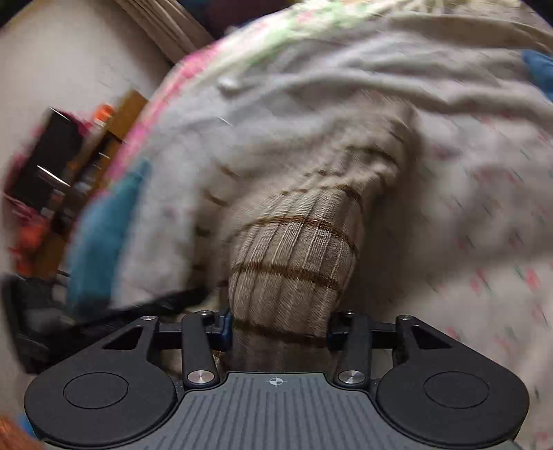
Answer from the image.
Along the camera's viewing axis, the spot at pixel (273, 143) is 29.9 cm out.
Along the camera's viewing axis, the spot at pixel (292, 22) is 60.9 cm out.
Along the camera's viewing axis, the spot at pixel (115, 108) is 118.0 cm out.
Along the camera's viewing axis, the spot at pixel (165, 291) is 31.2 cm out.
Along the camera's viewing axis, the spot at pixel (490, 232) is 13.5 cm out.
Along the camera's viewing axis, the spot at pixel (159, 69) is 181.1 cm out.
